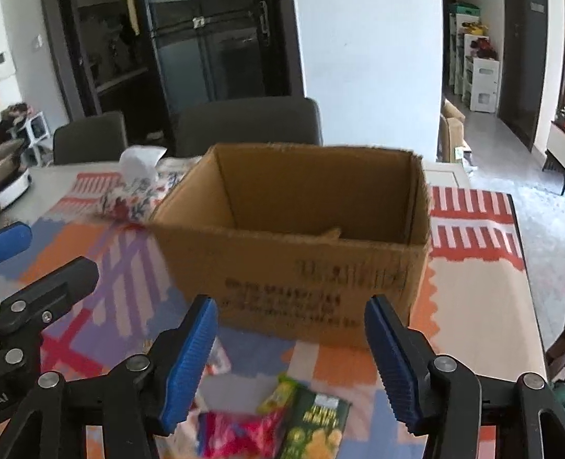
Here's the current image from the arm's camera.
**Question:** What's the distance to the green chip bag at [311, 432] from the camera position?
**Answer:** about 22.5 cm

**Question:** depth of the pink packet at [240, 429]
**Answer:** about 22.4 cm

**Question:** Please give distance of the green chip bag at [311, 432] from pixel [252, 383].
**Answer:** about 8.2 cm

